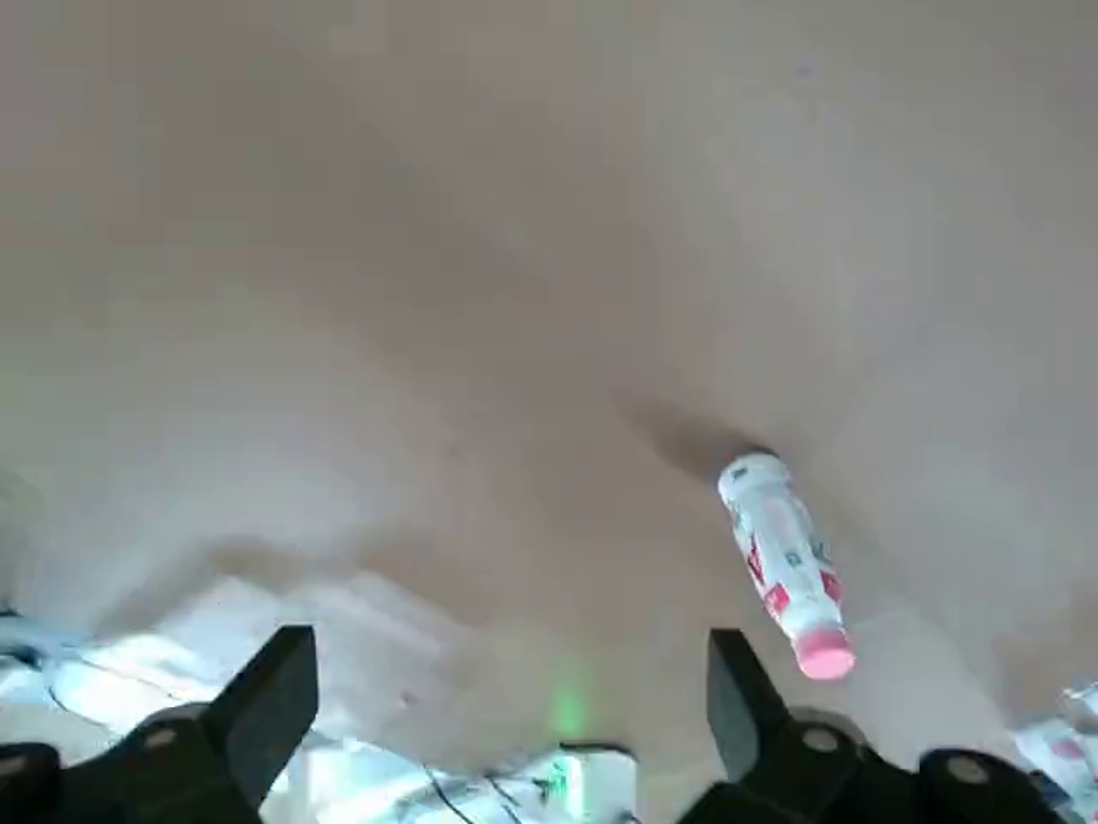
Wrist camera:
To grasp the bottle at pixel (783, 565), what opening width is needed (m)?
0.066m
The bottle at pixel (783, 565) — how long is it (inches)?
8.0in
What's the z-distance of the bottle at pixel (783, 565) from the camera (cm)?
54.0cm
